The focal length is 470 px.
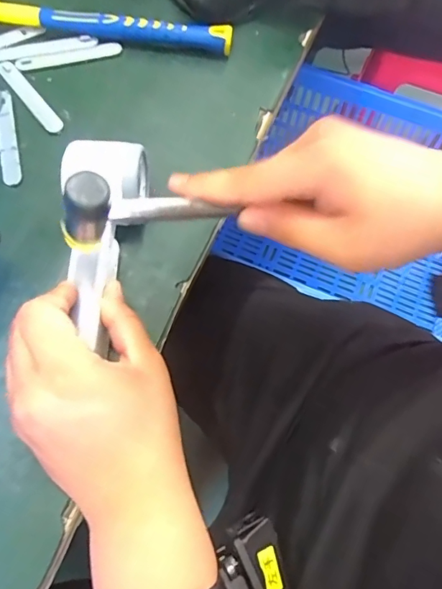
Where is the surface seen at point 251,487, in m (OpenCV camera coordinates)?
(0.027, 0.175, 0.420)

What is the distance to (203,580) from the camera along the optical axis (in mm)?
246

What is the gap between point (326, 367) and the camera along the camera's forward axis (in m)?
0.45

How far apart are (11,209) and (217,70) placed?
224mm

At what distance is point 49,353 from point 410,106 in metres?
0.89

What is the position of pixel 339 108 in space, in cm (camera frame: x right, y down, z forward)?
(24.0, -37.5, 96.4)

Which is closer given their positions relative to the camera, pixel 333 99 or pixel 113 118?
pixel 113 118

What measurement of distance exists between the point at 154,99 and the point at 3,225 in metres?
0.17

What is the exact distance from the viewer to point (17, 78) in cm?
42.3

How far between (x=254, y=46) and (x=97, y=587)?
0.46 meters

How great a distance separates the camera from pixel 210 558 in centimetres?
25.8

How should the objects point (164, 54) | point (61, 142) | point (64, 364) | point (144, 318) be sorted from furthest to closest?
point (164, 54), point (61, 142), point (144, 318), point (64, 364)

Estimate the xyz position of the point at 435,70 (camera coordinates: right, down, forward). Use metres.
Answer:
(0.423, -0.439, 0.939)

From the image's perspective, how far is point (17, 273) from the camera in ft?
1.16

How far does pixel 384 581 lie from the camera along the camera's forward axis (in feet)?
0.78

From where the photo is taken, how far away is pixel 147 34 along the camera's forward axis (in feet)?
1.44

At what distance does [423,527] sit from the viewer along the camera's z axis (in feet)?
0.80

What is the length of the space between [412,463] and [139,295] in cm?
21.4

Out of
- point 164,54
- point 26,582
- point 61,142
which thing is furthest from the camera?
point 164,54

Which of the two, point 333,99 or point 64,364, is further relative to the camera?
point 333,99

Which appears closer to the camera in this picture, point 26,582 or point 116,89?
point 26,582

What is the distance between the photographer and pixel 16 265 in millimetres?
357

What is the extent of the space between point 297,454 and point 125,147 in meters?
0.28
